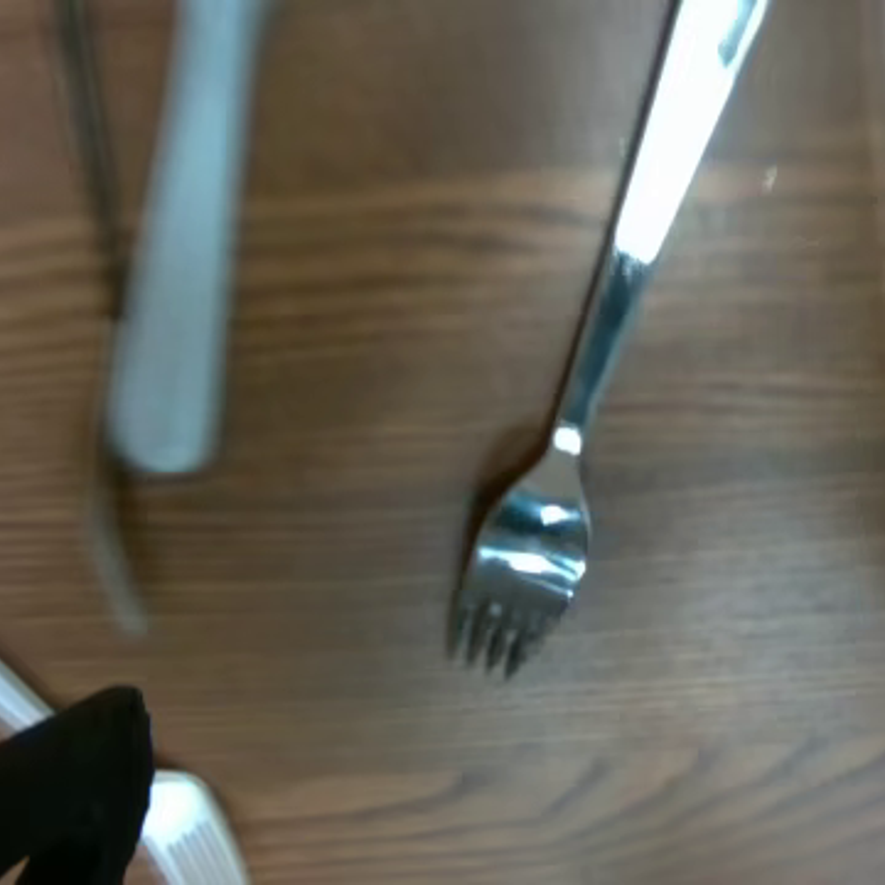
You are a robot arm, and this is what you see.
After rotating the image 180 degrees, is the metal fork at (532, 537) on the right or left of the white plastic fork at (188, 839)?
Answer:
left
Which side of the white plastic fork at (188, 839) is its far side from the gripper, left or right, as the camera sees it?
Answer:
left
